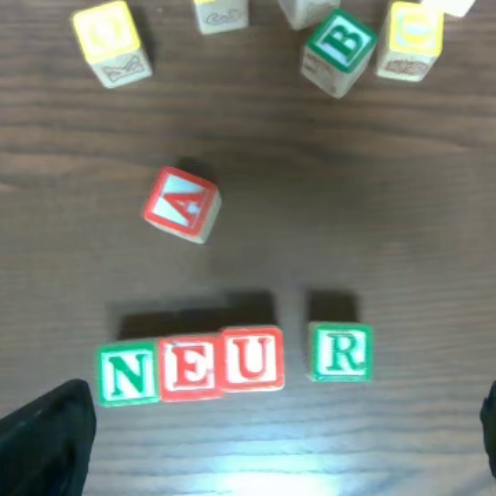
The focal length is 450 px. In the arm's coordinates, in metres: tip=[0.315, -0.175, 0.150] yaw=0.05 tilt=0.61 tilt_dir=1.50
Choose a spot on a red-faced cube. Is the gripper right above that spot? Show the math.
Red-faced cube: pixel (251, 343)
Spot straight below the gripper: (260, 354)
Offset right in the picture: about -0.005 m
Offset up in the picture: about 0.004 m
Picture right, in the arm's axes = (cos(yaw), sin(yaw)) = (cos(0.05), sin(0.05)) = (0.999, 0.050)
Picture up, in the arm's axes = (-sin(yaw), cos(yaw)) = (-0.050, 0.999)
Move = offset right * picture right + offset up * picture up = -0.005 * (0.999, 0.050) + 0.004 * (-0.050, 0.999) = (-0.005, 0.004) m
New position = tip + move = (0.315, -0.175) + (-0.005, 0.004) = (0.310, -0.171) m
Distance to move = sqrt((-0.005)^2 + 0.004^2) = 0.006 m
Lined up (within 0.02 m)? 0.006 < 0.02, so yes
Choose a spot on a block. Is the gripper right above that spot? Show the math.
Block: pixel (105, 28)
Spot straight below the gripper: (260, 354)
Offset right in the picture: about -0.086 m
Offset up in the picture: about 0.168 m
Picture right, in the arm's axes = (cos(yaw), sin(yaw)) = (cos(0.05), sin(0.05)) = (0.999, 0.050)
Picture up, in the arm's axes = (-sin(yaw), cos(yaw)) = (-0.050, 0.999)
Move = offset right * picture right + offset up * picture up = -0.086 * (0.999, 0.050) + 0.168 * (-0.050, 0.999) = (-0.094, 0.164) m
New position = tip + move = (0.315, -0.175) + (-0.094, 0.164) = (0.221, -0.011) m
Distance to move = sqrt((-0.094)^2 + 0.164^2) = 0.189 m
Lined up (within 0.02 m)? 0.189 >= 0.02, so no
